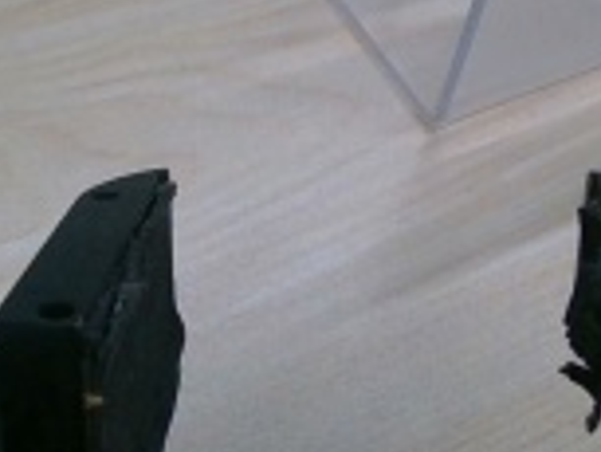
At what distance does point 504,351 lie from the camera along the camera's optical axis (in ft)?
0.542

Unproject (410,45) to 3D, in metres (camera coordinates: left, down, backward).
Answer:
(-0.027, -0.044, -0.207)

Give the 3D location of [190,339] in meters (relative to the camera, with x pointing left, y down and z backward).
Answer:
(0.020, 0.021, -0.160)

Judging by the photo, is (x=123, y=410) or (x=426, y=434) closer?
(x=123, y=410)

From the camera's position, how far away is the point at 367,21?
0.689ft

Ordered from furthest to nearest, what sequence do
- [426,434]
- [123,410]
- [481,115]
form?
[481,115] > [426,434] > [123,410]

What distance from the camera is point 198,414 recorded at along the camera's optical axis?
153 mm

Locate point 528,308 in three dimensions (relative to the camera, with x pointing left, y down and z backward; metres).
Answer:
(-0.045, 0.016, -0.171)

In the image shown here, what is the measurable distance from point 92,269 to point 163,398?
0.073ft

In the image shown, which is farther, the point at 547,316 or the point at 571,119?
the point at 571,119

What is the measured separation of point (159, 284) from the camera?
0.310 feet

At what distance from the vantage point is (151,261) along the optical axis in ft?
0.298

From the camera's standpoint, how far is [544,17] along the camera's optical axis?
6.86 inches

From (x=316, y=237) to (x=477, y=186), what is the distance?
0.126 ft

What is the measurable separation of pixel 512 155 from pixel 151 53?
0.087m

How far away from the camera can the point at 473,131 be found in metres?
0.194

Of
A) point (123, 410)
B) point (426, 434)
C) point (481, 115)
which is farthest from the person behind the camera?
point (481, 115)

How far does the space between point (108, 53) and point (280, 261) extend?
0.068 m

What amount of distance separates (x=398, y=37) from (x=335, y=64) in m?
0.019

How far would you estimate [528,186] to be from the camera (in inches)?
7.37

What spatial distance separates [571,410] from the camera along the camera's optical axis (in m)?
0.160

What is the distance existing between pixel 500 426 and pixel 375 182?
5.7 centimetres
